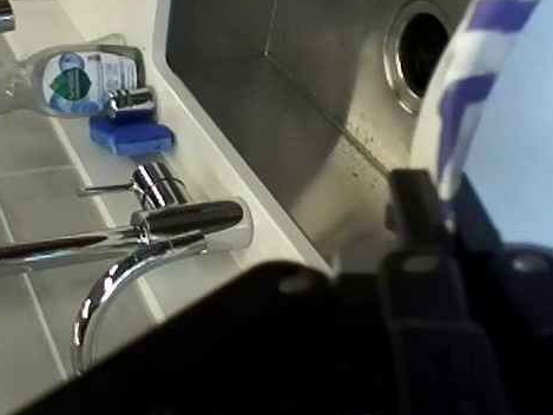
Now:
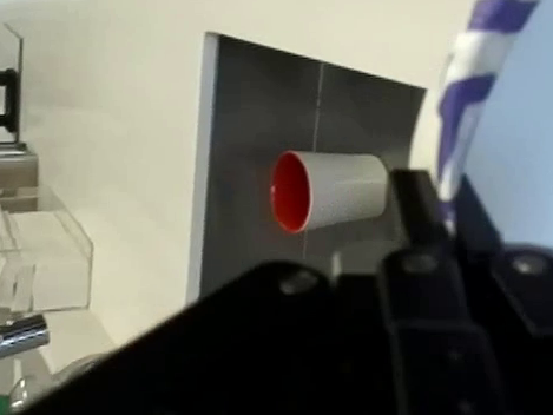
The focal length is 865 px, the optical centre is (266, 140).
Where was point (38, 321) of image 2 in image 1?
[2, 6]
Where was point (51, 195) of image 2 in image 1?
out of view
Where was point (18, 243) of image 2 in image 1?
out of view
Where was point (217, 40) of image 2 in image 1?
out of view
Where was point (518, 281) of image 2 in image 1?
on the gripper
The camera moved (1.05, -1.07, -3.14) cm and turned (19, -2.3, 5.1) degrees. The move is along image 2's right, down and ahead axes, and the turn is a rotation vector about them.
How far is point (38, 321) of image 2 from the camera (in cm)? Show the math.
Match in image 1: (2, 6)
Lens distortion: small
Corrected for the turn = (2, 6) rotated by (-19, 2.3, -5.1) degrees = (40, 318)
Parallax in y = 318 − 321 = -3 px, too small to triangulate
Depth by eye ≈ 76.5 cm
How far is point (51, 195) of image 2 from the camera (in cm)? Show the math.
Match in image 1: out of view, so can't triangulate
Depth by eye ≈ 161.4 cm
